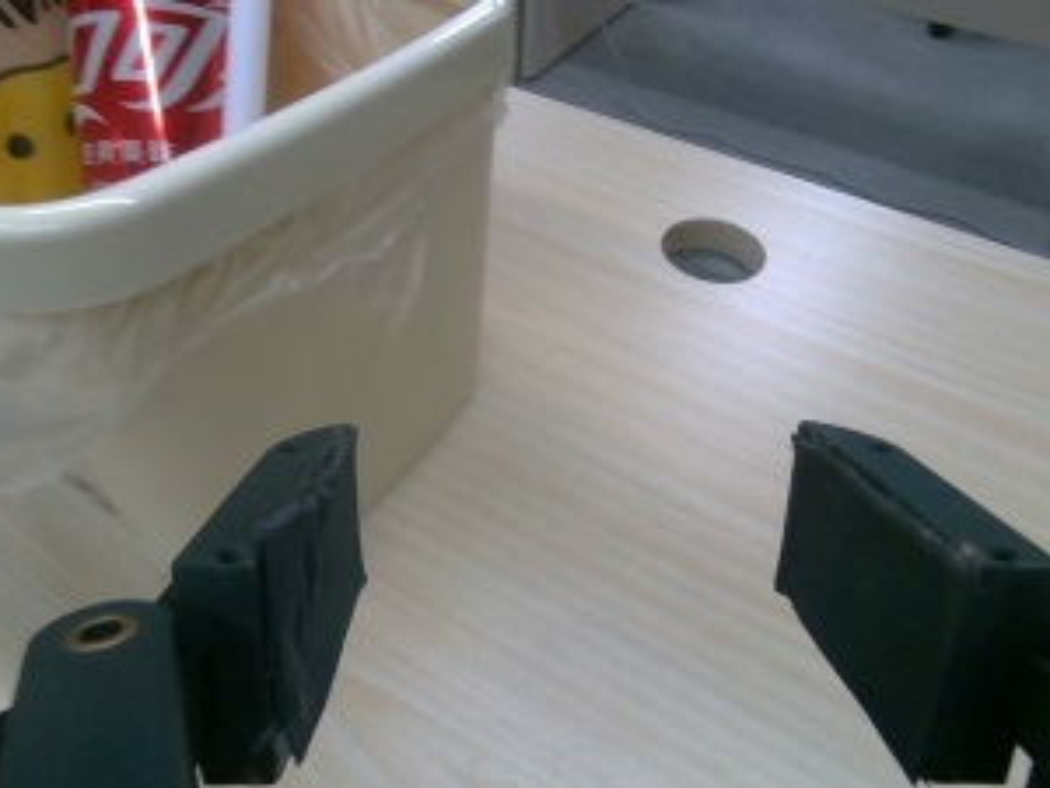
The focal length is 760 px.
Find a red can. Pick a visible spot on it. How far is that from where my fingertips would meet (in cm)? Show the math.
Where the fingertips would meet: at (562, 478), depth ≈ 11.2 cm
Red can: at (145, 43), depth ≈ 21.9 cm
Ahead = object depth - fingertip depth = 21.9 - 11.2 = 10.7 cm
Right of the fingertips ≈ -11.2 cm
Down from the fingertips ≈ -11.8 cm
Straight-line distance = √(ahead² + right² + down²) = √(10.7² + (-11.2)² + (-11.8)²) = 19.5 cm
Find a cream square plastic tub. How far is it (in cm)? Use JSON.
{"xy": [337, 355], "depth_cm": 20.2}
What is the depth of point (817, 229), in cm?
37.8
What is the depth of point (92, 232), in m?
0.13
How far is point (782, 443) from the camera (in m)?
0.29
